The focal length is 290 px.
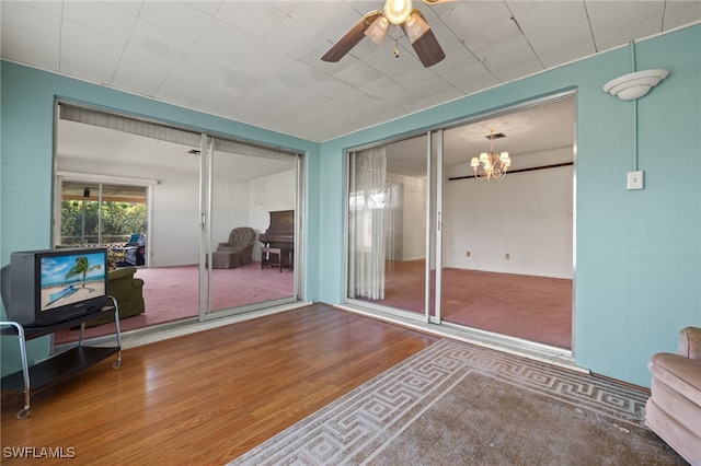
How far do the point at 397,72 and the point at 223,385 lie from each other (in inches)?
117

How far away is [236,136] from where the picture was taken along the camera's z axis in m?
3.78

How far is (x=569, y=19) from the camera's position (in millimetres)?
1958

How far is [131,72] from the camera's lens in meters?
2.60

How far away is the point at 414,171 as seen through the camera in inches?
154

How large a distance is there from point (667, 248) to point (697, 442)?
1.27 m

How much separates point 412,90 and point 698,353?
283cm

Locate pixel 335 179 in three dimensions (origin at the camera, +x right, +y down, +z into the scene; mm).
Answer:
(-232, -833, 4555)

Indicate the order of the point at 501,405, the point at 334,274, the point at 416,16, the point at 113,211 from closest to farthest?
the point at 416,16, the point at 501,405, the point at 113,211, the point at 334,274

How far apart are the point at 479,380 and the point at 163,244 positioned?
3926 mm

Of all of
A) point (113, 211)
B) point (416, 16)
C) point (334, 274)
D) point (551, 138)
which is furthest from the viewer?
point (551, 138)

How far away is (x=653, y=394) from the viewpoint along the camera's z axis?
1652mm

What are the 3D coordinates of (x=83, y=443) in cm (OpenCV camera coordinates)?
(-145, 114, 158)

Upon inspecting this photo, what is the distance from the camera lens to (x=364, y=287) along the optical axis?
444cm

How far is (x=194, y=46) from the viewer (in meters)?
2.25

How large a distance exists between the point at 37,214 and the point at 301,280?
302 centimetres

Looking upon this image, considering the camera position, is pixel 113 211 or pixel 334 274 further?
pixel 334 274

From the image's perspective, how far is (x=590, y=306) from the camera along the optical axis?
7.75 ft

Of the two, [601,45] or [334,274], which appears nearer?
[601,45]

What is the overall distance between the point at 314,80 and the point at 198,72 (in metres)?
1.04

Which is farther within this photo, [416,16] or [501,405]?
[501,405]

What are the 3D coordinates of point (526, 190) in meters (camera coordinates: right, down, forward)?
(4.19, -1.00, 6.92)

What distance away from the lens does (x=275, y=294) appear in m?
4.45
